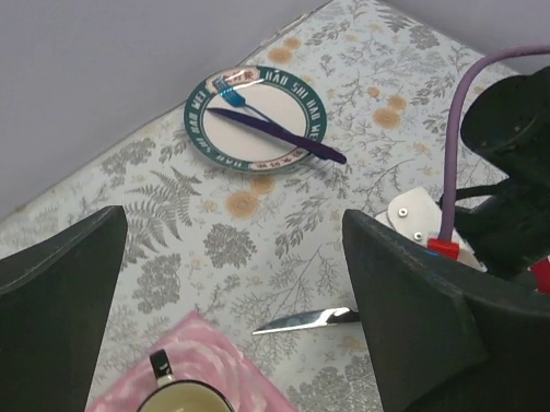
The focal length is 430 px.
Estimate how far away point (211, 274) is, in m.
0.491
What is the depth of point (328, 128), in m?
0.623
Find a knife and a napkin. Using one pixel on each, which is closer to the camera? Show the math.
Knife: pixel (326, 153), depth ≈ 54.8 cm
Napkin: pixel (202, 353), depth ≈ 42.7 cm
Comparison: 42.7 < 54.8
Closer: napkin
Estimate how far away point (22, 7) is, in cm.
39.9
